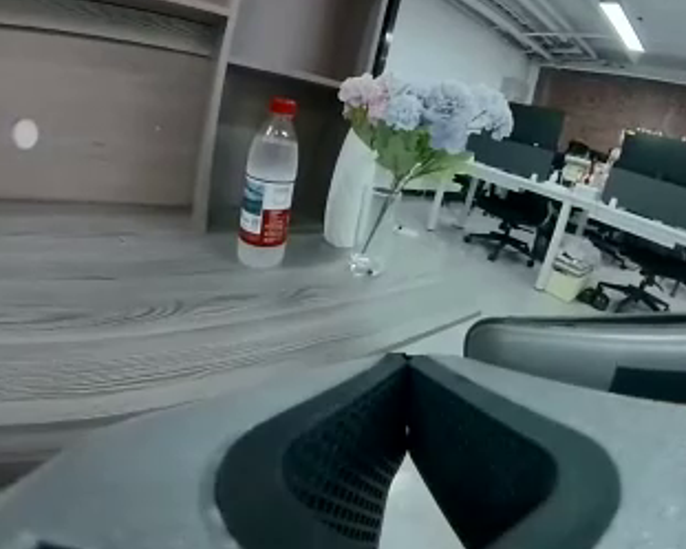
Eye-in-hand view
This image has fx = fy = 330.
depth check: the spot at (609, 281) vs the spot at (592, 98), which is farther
The spot at (592, 98)

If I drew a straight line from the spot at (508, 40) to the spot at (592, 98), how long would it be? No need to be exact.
Around 1.7 m

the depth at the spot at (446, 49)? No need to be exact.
Around 3.5 m

